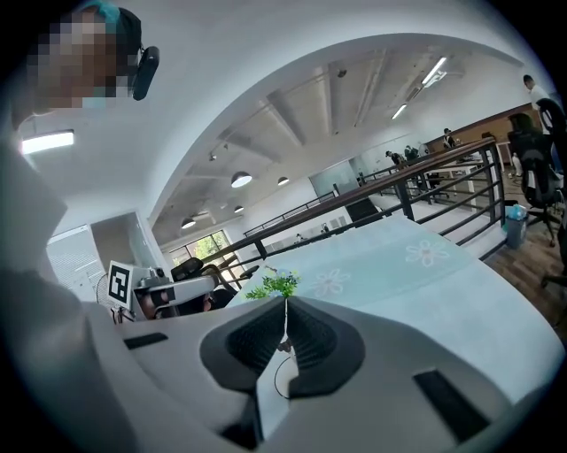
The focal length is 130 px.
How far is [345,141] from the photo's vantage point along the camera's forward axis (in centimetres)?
596.7

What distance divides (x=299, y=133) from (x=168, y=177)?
5.566 metres

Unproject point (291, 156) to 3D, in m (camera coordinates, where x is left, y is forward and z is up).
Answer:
(-0.325, 6.712, 3.854)

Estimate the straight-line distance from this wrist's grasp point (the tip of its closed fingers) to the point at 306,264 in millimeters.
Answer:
676

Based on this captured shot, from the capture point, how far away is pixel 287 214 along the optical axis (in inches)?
301.26

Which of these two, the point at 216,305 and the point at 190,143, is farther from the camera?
the point at 190,143

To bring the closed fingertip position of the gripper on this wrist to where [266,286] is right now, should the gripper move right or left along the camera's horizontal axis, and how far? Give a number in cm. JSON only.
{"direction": "left", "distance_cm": 4.7}

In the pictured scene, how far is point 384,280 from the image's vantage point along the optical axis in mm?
374

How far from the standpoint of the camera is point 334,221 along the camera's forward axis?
6.408 meters

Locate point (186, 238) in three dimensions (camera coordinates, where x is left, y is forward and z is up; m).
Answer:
(4.694, 5.526, -0.529)

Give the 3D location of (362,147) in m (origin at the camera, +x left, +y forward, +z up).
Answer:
(-4.108, 5.863, 4.241)

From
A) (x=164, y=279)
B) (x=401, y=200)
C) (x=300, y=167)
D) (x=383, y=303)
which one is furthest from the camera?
(x=300, y=167)

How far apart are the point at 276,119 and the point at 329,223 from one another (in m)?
5.035

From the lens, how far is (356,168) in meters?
6.502

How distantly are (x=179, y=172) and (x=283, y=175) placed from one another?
19.749ft

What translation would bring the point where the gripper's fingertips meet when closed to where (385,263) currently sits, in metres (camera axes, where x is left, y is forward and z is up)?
(-0.401, 0.335, -0.087)

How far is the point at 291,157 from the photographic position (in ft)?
22.020

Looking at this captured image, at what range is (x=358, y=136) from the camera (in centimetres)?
570.4

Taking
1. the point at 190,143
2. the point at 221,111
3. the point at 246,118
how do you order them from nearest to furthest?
the point at 221,111, the point at 190,143, the point at 246,118

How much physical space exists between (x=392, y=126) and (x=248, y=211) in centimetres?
965.2

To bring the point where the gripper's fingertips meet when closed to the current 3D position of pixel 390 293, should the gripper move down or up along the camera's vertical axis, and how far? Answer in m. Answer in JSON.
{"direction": "down", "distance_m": 0.144}

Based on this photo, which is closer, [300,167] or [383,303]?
[383,303]

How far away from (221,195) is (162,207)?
476.6 cm

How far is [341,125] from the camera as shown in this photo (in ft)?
17.347

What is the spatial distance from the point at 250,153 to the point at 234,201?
3.303 m

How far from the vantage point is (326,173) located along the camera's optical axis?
7.174 metres

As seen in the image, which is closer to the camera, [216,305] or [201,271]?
[216,305]
